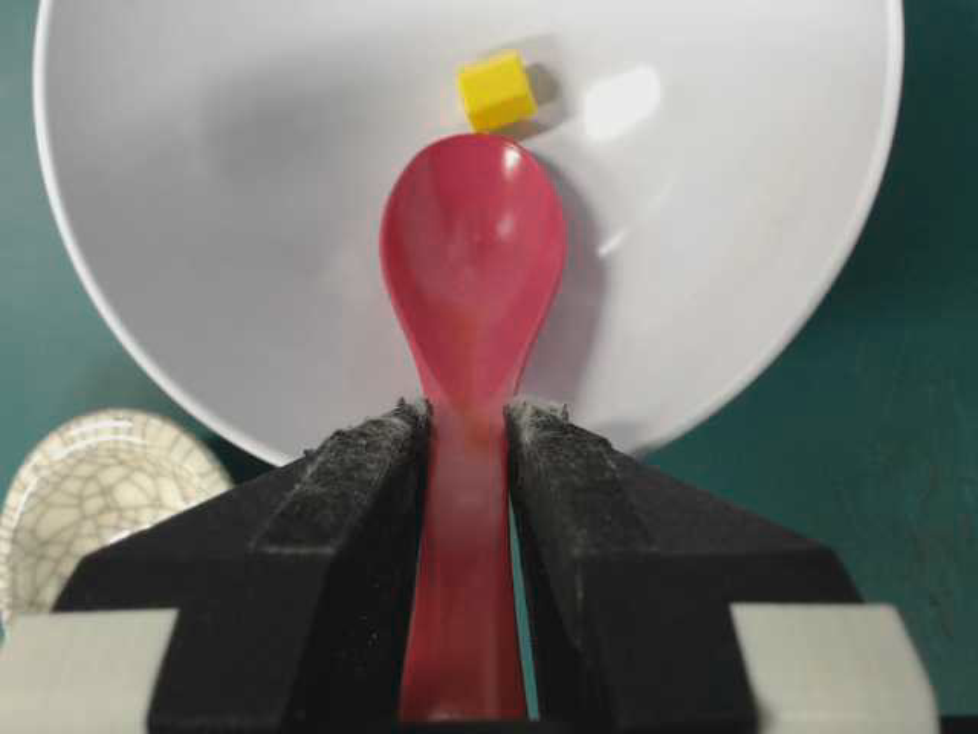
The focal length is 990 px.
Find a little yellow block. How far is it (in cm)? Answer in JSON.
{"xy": [498, 92], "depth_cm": 21.1}
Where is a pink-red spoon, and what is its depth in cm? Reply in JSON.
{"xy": [469, 291], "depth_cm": 18.9}
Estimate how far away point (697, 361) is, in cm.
17.2
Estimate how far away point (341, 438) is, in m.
0.125
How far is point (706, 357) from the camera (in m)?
0.171
